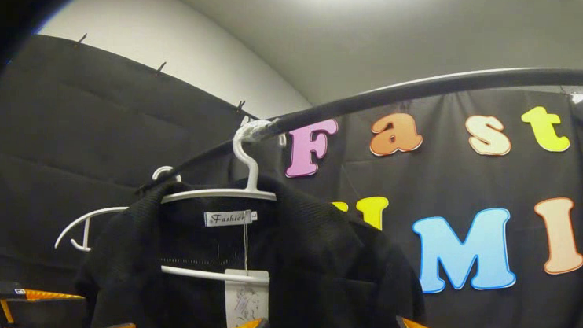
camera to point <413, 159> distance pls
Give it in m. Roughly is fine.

0.90 m

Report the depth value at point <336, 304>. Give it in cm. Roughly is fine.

20 cm

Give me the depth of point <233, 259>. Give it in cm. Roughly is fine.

25 cm

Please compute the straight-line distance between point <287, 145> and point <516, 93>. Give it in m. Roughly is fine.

1.17 m

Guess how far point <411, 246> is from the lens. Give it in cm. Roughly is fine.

72 cm

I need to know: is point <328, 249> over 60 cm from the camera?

no

